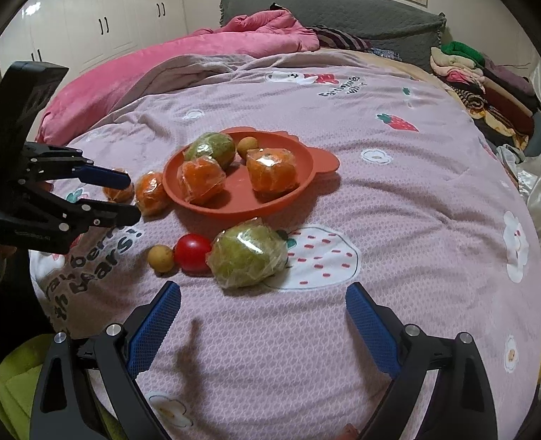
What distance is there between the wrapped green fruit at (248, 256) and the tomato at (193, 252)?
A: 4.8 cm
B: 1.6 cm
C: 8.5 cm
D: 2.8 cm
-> A
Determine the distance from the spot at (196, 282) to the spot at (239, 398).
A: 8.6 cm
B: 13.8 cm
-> A
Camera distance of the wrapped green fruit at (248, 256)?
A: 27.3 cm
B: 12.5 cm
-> B
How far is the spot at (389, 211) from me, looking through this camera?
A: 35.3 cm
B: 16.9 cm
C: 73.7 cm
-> B
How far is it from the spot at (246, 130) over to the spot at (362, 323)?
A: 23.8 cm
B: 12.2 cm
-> A
